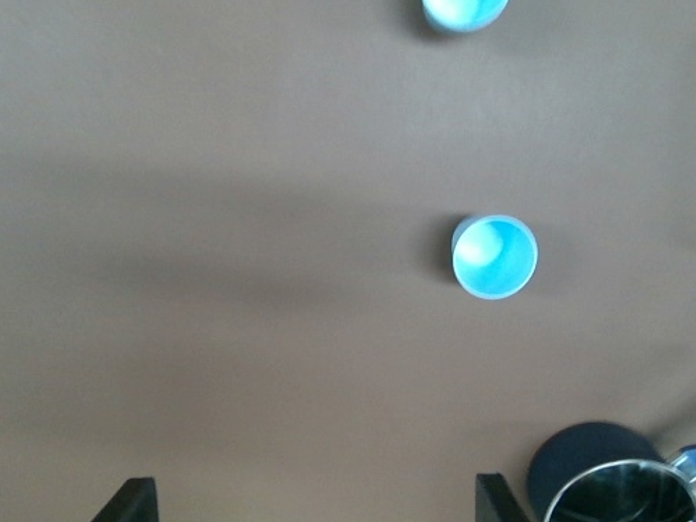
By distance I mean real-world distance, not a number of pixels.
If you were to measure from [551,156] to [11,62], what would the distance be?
0.552 meters

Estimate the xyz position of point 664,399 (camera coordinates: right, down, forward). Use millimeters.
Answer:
(359, 157, 599)

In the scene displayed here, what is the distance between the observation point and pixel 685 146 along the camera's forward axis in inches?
21.06

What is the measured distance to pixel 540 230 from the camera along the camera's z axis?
22.20 inches

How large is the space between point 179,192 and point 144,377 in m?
0.222

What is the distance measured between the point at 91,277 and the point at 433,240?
379 mm

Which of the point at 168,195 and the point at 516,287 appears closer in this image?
the point at 516,287

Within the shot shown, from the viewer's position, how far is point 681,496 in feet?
1.738

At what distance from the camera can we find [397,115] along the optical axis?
545 mm

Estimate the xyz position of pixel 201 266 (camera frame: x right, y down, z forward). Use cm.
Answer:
(-15.9, 0.6, 59.2)

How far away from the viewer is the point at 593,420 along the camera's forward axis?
61.0 cm

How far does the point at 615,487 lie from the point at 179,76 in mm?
610

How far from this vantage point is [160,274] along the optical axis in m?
0.597

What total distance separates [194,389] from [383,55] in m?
0.420

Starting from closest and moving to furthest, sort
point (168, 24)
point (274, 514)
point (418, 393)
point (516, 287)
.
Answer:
point (516, 287), point (168, 24), point (418, 393), point (274, 514)

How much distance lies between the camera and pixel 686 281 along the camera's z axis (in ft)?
1.858

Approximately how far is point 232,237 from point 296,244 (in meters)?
0.069

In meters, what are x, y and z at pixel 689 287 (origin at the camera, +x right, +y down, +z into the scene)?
(0.364, 0.028, 0.567)

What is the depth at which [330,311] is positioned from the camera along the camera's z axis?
596 millimetres

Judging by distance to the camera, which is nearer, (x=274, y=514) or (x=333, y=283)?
(x=333, y=283)

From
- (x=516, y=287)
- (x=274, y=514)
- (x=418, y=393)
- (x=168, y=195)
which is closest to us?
(x=516, y=287)

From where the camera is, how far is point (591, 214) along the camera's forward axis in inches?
21.92

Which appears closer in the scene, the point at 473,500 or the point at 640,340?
the point at 640,340
